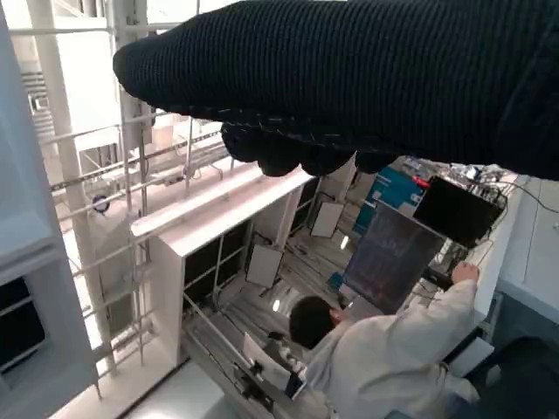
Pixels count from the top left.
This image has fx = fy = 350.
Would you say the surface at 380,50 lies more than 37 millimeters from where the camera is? Yes
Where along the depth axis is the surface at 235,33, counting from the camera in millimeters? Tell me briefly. The depth is 68 millimeters.
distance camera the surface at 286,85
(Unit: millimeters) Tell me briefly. Around 66 millimeters.
